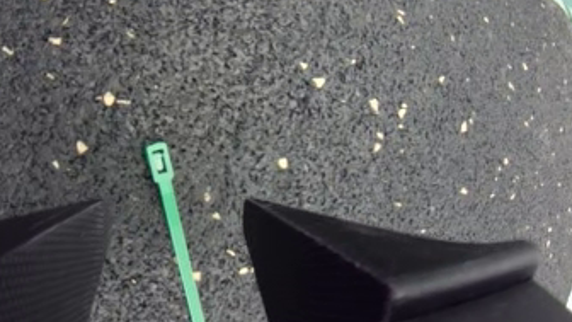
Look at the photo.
Is the spot at (457, 5) nearer than 31 centimetres to the camera or not? Reply YES or NO.
=> YES
Assess if the spot at (486, 239) is at a larger distance from the camera than the spot at (235, 218). Reply YES or NO.
=> YES
So is the spot at (497, 67) further from the camera than 50 centimetres, would you say? Reply YES or NO.
=> NO
Which of these two is further from the camera: the spot at (252, 283), the spot at (514, 149)? Answer in a sentence.
=> The more distant is the spot at (514, 149).
What's the depth to the spot at (331, 132) (cm)? Answer in a sentence.
=> It's roughly 17.5 centimetres from the lens.
